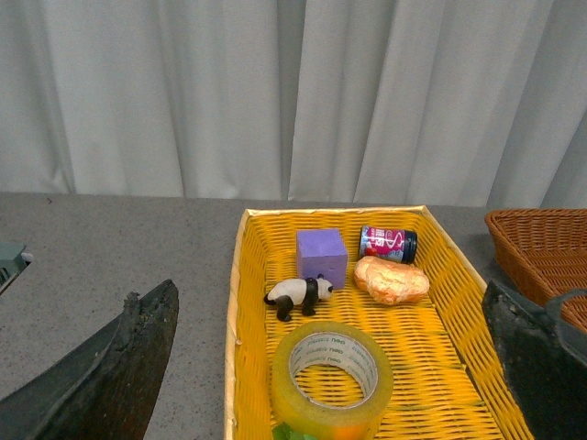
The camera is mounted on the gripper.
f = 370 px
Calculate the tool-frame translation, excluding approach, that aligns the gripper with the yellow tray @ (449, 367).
right 16.2cm and down 26.7cm
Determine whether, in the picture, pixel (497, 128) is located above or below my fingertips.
above
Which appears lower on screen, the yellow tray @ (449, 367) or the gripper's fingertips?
the yellow tray @ (449, 367)
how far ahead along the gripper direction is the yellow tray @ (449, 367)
18.9cm
